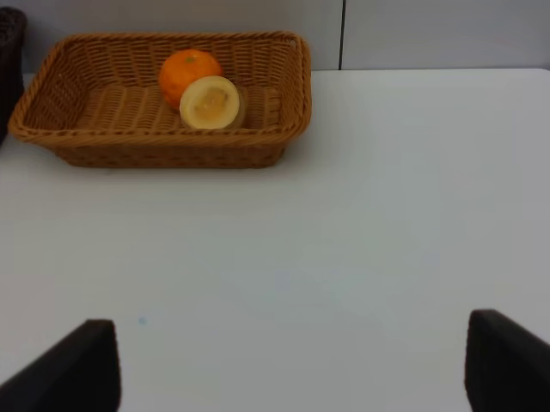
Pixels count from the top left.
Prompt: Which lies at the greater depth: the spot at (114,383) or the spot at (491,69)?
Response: spot at (491,69)

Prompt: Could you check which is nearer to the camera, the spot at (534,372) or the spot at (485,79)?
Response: spot at (534,372)

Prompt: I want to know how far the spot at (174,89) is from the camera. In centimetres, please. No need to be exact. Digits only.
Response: 55

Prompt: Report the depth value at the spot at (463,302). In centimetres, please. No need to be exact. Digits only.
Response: 41

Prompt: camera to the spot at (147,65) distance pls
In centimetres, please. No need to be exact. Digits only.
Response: 61

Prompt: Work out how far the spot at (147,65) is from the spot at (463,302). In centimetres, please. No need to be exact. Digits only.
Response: 43

